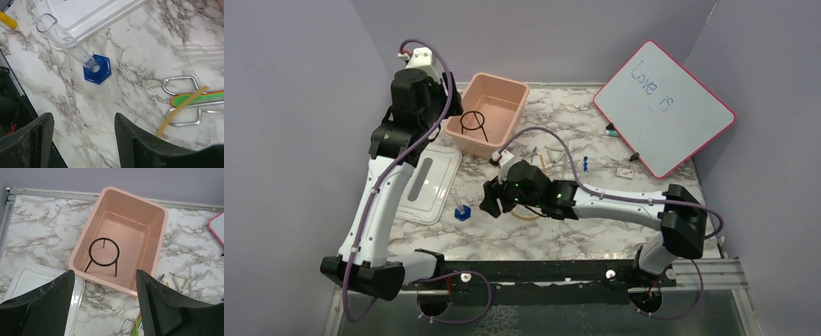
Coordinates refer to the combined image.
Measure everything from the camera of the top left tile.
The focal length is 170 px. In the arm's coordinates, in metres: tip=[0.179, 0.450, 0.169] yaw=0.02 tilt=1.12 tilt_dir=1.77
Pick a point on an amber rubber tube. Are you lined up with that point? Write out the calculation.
Amber rubber tube: pixel (179, 108)
Spot straight below the gripper: (117, 123)
Error right in the image ≈ 0.096 m
Error up in the image ≈ 0.020 m
Image right, in the arm's axes = (cos(yaw), sin(yaw)) = (cos(0.02), sin(0.02)) = (1.000, 0.020)
Image up, in the arm's axes = (-sin(yaw), cos(yaw)) = (-0.020, 1.000)
Move = error right × image right + error up × image up = 0.096 × (1.000, 0.020) + 0.020 × (-0.020, 1.000) = (0.096, 0.022) m
Goal = tip + move = (0.179, 0.450) + (0.096, 0.022) = (0.275, 0.472) m
Length of the move = √(0.096² + 0.022²) = 0.098 m
Lined up (within 0.02 m)? 0.098 ≥ 0.02, so no
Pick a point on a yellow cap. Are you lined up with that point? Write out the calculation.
Yellow cap: pixel (4, 18)
Spot straight below the gripper: (117, 123)
Error right in the image ≈ -0.237 m
Error up in the image ≈ 0.234 m
Image right, in the arm's axes = (cos(yaw), sin(yaw)) = (cos(0.02), sin(0.02)) = (1.000, 0.020)
Image up, in the arm's axes = (-sin(yaw), cos(yaw)) = (-0.020, 1.000)
Move = error right × image right + error up × image up = -0.237 × (1.000, 0.020) + 0.234 × (-0.020, 1.000) = (-0.242, 0.229) m
Goal = tip + move = (0.179, 0.450) + (-0.242, 0.229) = (-0.063, 0.679) m
Length of the move = √((-0.242)² + 0.229²) = 0.333 m
Lined up (within 0.02 m)? 0.333 ≥ 0.02, so no
